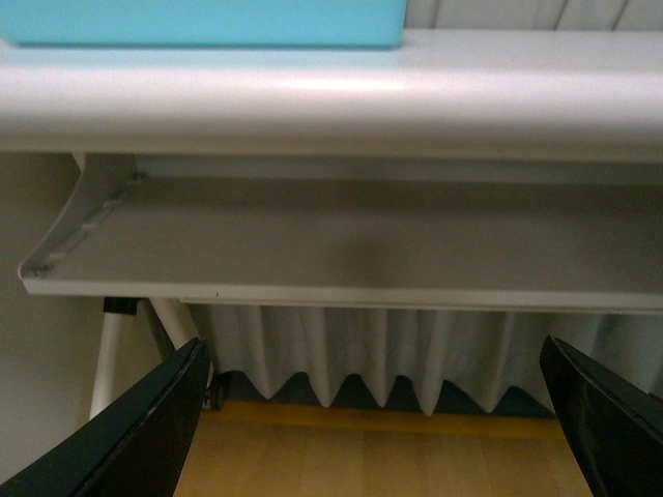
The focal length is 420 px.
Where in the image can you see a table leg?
[108,351]

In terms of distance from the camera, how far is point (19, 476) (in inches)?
2.37

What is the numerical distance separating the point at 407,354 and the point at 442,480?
0.777 feet

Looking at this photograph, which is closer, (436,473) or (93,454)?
(93,454)

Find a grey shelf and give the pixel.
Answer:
[343, 249]

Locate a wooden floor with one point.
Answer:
[363,461]

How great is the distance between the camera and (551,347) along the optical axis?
97 millimetres

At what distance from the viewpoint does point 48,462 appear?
6.3 cm

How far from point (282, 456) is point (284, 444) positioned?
0.071 ft

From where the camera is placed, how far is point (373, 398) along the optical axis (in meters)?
0.87

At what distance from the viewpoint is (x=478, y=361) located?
850 mm

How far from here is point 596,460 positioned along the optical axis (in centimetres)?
8.2

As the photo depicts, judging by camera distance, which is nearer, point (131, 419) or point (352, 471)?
point (131, 419)

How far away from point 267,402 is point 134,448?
2.765 ft

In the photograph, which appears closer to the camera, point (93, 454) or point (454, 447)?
point (93, 454)

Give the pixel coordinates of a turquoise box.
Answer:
(207, 20)

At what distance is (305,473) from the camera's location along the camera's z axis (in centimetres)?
77.3

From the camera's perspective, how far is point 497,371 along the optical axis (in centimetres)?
82.3

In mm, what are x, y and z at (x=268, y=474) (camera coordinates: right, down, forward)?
(-117, 414, 772)

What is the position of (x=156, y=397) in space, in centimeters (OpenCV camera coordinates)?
(-3.3, 2.7, 7.7)

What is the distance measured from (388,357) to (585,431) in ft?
2.60
